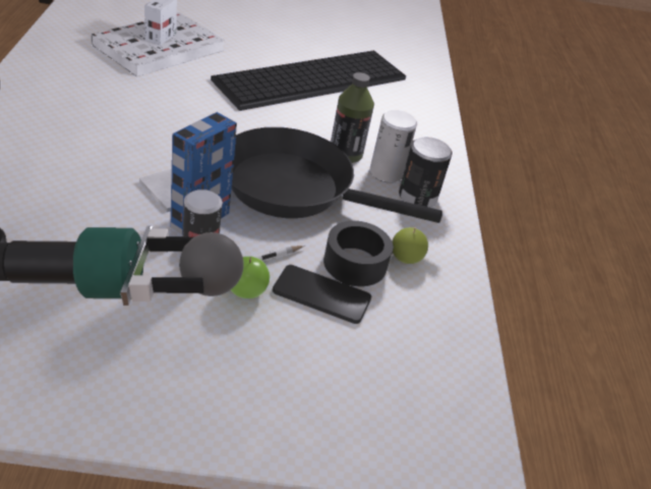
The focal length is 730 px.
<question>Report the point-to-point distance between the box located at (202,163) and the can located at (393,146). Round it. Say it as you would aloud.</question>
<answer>Thirty-eight centimetres</answer>
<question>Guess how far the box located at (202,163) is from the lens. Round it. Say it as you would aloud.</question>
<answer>One hundred eight centimetres</answer>
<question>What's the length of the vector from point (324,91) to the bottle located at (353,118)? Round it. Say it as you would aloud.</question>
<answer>Twenty-six centimetres</answer>
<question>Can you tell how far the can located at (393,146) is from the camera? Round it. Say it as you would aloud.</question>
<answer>One hundred thirty centimetres</answer>
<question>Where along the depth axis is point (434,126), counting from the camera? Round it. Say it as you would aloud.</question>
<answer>One hundred fifty-four centimetres</answer>
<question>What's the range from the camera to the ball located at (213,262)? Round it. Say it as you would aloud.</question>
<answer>Seventy-three centimetres</answer>
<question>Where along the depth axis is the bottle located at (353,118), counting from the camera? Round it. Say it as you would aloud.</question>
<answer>One hundred thirty-three centimetres</answer>
